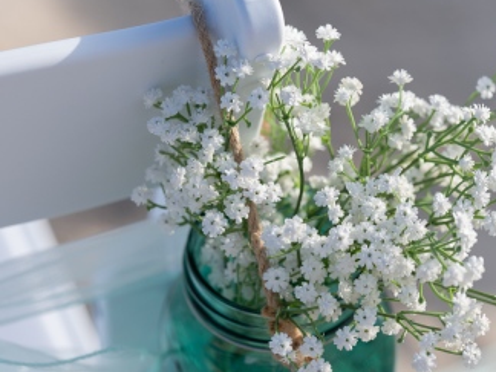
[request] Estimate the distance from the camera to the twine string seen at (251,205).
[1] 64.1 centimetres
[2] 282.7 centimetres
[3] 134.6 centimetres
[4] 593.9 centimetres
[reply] [1] 64.1 centimetres
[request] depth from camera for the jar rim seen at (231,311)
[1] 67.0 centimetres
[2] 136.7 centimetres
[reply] [1] 67.0 centimetres
